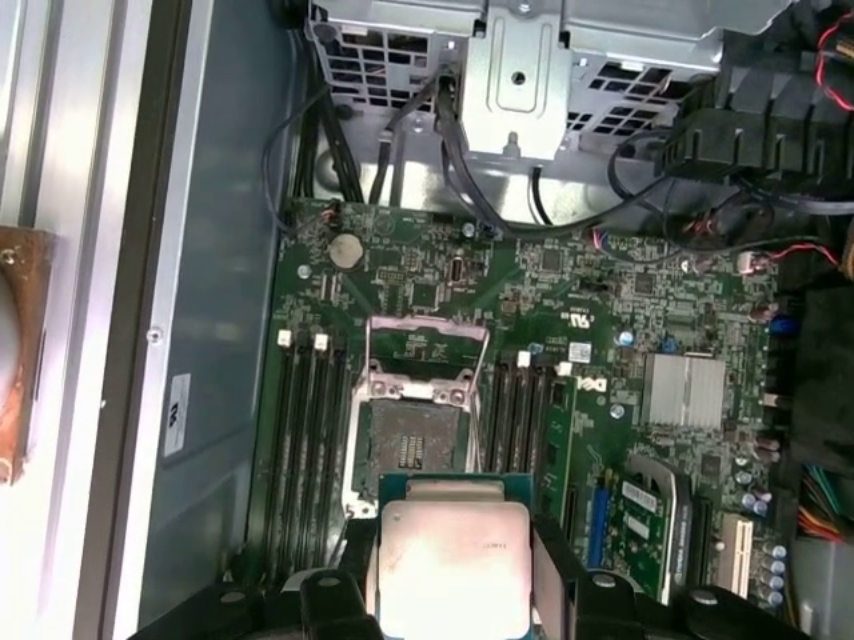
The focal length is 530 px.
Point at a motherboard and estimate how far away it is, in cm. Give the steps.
Location: (437, 346)
Endpoints: (261, 389), (764, 413)
Size in the image = sqrt((764 - 261)^2 + (413 - 389)^2) = 504 px
Real size ≈ 30.3 cm
Distance = focal length * real size / size in the image = 530 * 30.3 / 504 = 31.9 cm
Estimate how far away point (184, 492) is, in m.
0.215
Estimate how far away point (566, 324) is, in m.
0.318
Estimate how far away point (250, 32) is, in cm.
23.3
